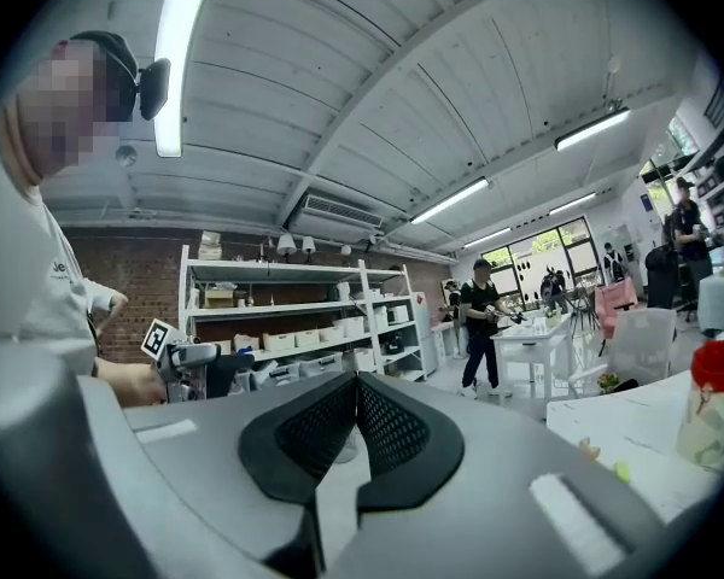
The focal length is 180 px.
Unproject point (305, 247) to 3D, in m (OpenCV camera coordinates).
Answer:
(-0.665, -0.492, 2.072)

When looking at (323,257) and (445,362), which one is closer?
(323,257)

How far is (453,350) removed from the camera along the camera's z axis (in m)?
3.872

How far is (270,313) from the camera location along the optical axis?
2156 mm

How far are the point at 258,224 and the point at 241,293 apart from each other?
114.4 cm

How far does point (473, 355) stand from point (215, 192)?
12.119ft

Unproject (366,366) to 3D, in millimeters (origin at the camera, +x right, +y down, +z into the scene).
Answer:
(54, 958, 2193)

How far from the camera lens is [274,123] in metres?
1.151

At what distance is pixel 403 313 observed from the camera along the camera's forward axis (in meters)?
2.903

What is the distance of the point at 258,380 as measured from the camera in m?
1.419

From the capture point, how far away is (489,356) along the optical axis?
1.880m

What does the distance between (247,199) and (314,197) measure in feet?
3.101

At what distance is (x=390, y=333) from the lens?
301.8 cm

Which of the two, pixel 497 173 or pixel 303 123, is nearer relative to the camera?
pixel 303 123

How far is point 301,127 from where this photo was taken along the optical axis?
126.0 cm

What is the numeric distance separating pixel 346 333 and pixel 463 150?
8.823ft

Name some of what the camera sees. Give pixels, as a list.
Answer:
- container (714, 397)

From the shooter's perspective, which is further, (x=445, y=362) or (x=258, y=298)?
(x=445, y=362)
